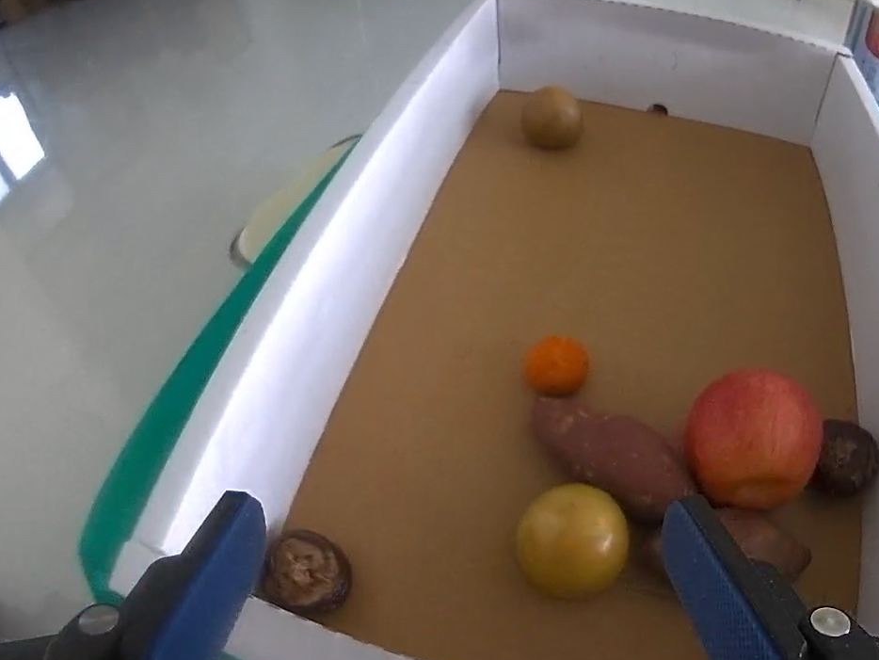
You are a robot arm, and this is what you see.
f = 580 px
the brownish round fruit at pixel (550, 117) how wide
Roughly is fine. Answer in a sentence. A gripper closing on the brownish round fruit at pixel (550, 117) needs an opening of about 4 centimeters.
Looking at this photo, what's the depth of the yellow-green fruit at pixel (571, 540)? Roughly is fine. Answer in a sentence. From the viewpoint of this photo, the yellow-green fruit at pixel (571, 540) is 21 centimeters away.
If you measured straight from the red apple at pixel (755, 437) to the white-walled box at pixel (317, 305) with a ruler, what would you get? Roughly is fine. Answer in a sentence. The segment joining the red apple and the white-walled box has a length of 19 centimeters.
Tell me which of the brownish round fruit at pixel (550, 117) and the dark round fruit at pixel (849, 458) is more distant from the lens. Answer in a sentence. Of the brownish round fruit at pixel (550, 117) and the dark round fruit at pixel (849, 458), the camera is farther from the brownish round fruit.
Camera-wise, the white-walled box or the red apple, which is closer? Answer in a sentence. Between the white-walled box and the red apple, the one closer to the camera is the red apple.
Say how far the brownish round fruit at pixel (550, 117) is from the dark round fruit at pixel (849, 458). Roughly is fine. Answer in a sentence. The Euclidean distance from the brownish round fruit at pixel (550, 117) to the dark round fruit at pixel (849, 458) measures 30 centimeters.
